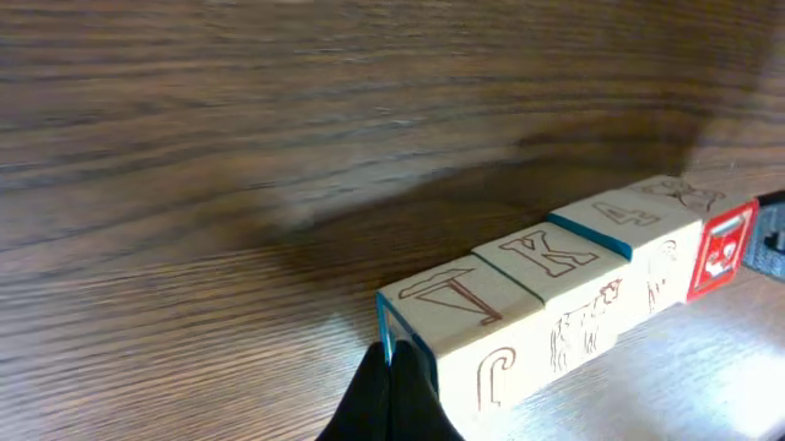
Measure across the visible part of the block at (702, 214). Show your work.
Physical size: about 3.5 cm
Edges: (684, 180), (735, 273)
Apparent size = sqrt((735 - 684)^2 + (273 - 180)^2) = 106 px
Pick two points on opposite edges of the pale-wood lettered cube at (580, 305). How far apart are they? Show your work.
Physical size: about 3.9 cm
Edges: (531, 227), (608, 348)
Apparent size = sqrt((608 - 531)^2 + (348 - 227)^2) = 143 px
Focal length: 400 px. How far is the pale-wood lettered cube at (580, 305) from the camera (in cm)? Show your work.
Depth = focal length * physical size / apparent size = 400 * 3.9 / 143 = 10.9 cm
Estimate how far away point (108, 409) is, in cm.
8.6
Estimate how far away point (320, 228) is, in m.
0.094
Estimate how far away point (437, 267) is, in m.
0.110
